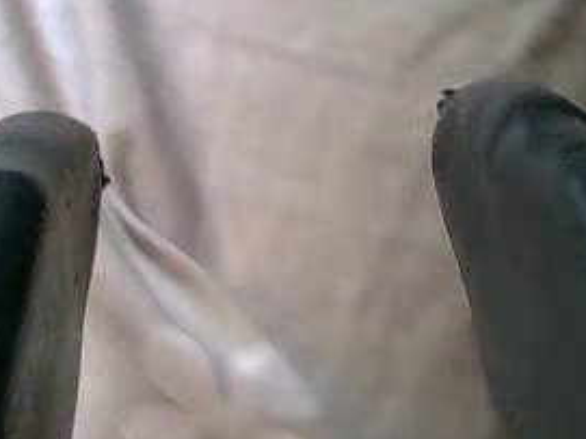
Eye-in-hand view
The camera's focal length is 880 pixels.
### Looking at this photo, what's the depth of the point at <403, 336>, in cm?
The camera is 18.6 cm from the point at <403, 336>.

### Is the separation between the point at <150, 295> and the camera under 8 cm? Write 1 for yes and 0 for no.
0

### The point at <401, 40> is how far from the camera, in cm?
The camera is 21.4 cm from the point at <401, 40>.

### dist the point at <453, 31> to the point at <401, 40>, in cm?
Around 1.3 cm, point to point.

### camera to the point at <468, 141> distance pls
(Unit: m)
Roughly 0.093 m from the viewpoint.

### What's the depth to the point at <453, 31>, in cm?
The point at <453, 31> sits about 21.5 cm away.

